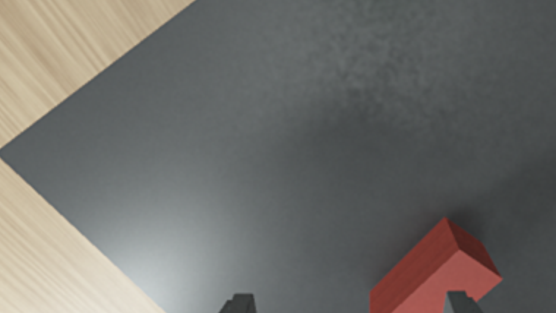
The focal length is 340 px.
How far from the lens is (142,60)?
17.1cm

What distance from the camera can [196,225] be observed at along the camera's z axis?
0.198 metres

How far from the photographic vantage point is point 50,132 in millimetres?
196

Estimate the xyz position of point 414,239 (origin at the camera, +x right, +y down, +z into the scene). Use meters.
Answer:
(0.075, 0.045, 0.171)

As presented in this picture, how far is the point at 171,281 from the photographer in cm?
21.7

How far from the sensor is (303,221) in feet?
0.599

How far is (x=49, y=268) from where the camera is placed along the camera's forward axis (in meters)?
0.232

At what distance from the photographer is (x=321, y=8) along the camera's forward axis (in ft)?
0.475

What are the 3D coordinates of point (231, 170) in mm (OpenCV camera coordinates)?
(-20, 8, 181)

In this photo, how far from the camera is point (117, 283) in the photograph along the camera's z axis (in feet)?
0.742

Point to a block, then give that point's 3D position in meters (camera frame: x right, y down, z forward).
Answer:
(426, 284), at (0.071, 0.061, 0.146)
